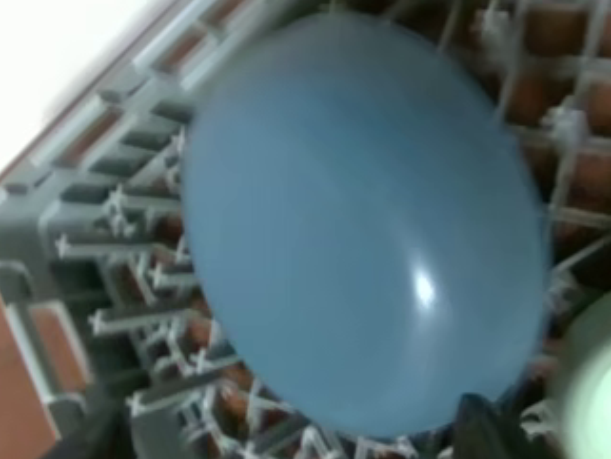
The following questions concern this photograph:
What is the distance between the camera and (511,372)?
0.25 m

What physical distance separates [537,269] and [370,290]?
6.7cm

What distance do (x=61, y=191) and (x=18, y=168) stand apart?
38mm

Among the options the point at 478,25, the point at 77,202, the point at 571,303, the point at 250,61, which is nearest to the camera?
the point at 250,61

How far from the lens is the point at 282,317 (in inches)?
10.74

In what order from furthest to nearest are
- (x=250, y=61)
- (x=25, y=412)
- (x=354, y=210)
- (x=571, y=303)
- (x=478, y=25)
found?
(x=25, y=412)
(x=478, y=25)
(x=571, y=303)
(x=250, y=61)
(x=354, y=210)

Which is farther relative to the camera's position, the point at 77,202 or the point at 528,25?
the point at 77,202

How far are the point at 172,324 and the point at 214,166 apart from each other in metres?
0.18

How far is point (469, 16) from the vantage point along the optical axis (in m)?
0.34

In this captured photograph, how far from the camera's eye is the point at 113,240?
0.44 meters

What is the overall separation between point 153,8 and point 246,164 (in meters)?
0.24

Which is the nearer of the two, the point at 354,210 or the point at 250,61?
the point at 354,210

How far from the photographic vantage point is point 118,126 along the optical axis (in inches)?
15.31

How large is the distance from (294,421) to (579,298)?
0.18 meters

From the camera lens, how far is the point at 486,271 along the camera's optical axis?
23.0 cm

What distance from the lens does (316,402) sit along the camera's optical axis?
0.914ft

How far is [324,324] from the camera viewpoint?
0.26 metres

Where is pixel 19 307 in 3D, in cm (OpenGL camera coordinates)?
(-18.1, -4.9, -38.6)

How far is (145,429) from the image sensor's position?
1.333 feet

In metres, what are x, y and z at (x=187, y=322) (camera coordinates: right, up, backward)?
(-0.083, -0.065, -0.431)

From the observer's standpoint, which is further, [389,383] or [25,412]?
[25,412]

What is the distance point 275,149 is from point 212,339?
0.20 metres

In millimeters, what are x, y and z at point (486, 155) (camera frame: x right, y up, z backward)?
(69, 28, -236)
